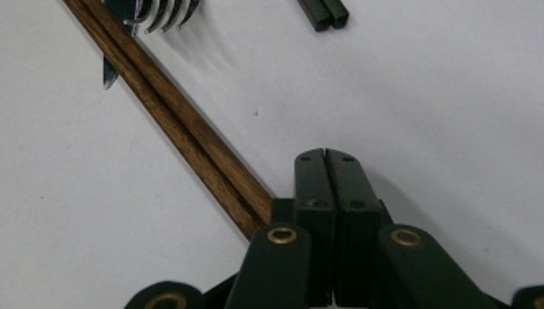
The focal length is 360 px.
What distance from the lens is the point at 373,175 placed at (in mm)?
109

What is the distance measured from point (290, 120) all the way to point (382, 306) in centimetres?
6.8

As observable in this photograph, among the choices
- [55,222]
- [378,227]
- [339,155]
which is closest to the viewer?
[378,227]

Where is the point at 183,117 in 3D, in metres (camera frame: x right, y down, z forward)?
(-0.030, -0.013, 0.124)

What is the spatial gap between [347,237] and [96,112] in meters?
0.10

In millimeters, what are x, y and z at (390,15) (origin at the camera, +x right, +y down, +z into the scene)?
(43, -50, 126)

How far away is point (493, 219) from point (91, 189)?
0.13m

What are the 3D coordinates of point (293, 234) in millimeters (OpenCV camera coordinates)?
(4, 15, 66)

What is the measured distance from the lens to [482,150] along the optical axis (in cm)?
10.6

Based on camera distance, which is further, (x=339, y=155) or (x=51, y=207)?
(x=51, y=207)

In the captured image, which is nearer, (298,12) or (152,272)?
(152,272)

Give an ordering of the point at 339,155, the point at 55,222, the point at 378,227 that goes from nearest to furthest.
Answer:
1. the point at 378,227
2. the point at 339,155
3. the point at 55,222

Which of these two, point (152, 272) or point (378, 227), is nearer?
point (378, 227)

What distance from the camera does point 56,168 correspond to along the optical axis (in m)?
0.12

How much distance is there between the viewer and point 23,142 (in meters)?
0.13

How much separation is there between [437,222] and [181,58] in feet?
0.34

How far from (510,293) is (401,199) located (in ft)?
0.12

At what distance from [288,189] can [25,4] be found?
143 mm

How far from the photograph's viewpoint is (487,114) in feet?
0.36

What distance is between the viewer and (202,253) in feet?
0.36

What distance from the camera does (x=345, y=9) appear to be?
131mm

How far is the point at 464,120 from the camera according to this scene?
4.33 inches

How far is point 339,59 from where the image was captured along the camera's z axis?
0.12 metres
